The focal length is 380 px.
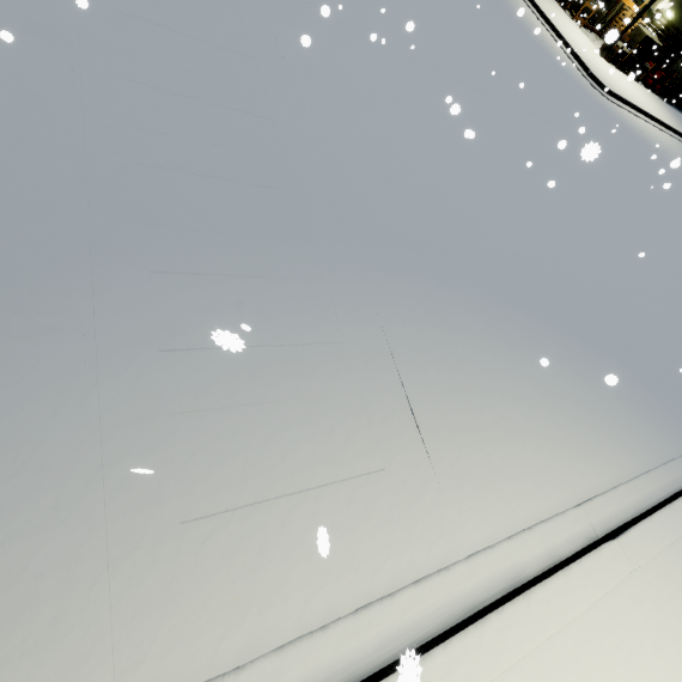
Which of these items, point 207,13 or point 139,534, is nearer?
point 139,534

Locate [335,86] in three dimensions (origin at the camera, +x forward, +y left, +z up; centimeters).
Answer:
(699, 11, 451)

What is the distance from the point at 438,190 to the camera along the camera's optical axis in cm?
691

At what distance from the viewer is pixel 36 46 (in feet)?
13.8

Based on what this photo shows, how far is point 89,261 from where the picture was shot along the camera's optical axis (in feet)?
10.9

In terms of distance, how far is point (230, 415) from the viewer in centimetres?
325

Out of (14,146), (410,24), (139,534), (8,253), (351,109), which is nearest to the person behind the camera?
(139,534)

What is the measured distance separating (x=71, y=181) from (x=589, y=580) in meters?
6.39

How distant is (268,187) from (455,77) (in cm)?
821

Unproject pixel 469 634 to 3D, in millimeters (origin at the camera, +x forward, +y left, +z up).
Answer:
(2991, -1021, -2343)

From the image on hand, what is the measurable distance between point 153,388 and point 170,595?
1494 mm

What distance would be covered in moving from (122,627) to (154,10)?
737 centimetres

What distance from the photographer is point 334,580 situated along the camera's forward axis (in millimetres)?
2996

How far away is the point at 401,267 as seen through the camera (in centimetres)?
534

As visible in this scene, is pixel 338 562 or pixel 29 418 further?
pixel 338 562

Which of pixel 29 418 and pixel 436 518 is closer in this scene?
pixel 29 418

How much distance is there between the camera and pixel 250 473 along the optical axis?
122 inches

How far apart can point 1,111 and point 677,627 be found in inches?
342

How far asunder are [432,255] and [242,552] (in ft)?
15.4

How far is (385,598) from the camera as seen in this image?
306cm

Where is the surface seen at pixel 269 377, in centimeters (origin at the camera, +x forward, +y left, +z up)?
(360, 68, -35)

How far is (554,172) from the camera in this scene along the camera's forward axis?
10.3 metres

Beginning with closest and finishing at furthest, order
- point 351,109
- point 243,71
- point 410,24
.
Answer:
point 410,24 < point 243,71 < point 351,109
